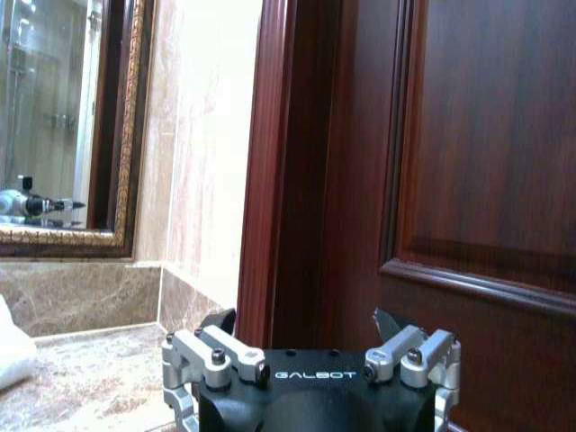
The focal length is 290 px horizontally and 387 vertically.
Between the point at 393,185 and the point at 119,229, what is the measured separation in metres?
0.627

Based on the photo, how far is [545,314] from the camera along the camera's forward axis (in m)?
0.311

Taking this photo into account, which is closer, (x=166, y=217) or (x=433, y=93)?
(x=433, y=93)

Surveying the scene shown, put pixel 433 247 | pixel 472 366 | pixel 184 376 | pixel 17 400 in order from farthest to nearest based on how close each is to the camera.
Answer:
pixel 17 400, pixel 433 247, pixel 472 366, pixel 184 376

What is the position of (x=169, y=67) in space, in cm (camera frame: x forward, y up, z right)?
(80.9, 31.4, -33.3)

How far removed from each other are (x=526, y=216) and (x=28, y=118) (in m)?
2.540

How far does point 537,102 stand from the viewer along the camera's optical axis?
32.9cm

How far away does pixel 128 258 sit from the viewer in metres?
0.735

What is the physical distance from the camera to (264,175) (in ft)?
1.612

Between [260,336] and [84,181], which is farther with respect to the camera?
[84,181]

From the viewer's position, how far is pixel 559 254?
30.9cm

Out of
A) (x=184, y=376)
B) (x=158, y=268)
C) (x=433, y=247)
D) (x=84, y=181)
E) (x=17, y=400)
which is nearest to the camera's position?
(x=184, y=376)

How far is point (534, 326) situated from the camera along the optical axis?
12.52 inches

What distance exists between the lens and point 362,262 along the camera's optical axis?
480 millimetres

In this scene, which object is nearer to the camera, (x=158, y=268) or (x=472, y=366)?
(x=472, y=366)

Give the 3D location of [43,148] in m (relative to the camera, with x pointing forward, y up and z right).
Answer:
(2.105, 0.384, -1.769)

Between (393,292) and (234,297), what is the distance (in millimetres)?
283

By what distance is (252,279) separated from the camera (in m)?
0.491

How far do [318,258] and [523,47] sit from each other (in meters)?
0.359

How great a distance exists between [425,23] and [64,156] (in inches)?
55.18

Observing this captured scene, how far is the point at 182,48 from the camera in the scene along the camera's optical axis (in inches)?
32.58

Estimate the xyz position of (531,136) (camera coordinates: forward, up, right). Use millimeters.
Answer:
(331, 70, 271)

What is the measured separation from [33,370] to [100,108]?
1396mm
